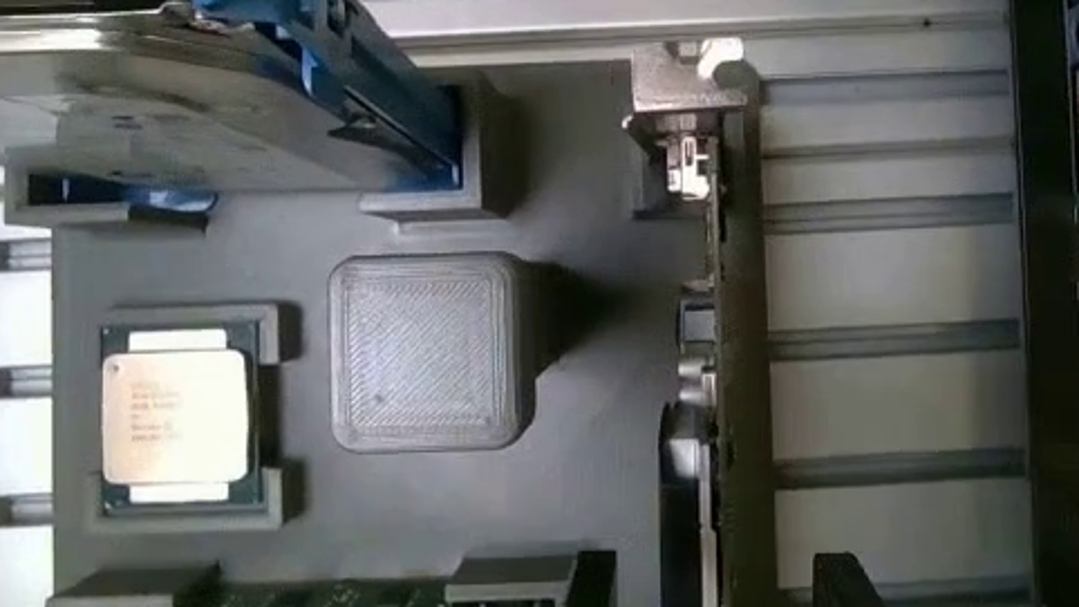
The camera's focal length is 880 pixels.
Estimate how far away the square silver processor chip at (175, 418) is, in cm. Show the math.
Actual size ~ 4.3 cm
Endpoints: (101, 418), (249, 418)
Size in pixels = 249 - 101 = 148 px
Depth = focal length * actual size / size in pixels = 880 * 4.3 / 148 = 25.6 cm
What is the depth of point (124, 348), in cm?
25.5
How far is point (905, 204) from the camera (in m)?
0.277
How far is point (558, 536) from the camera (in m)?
0.264
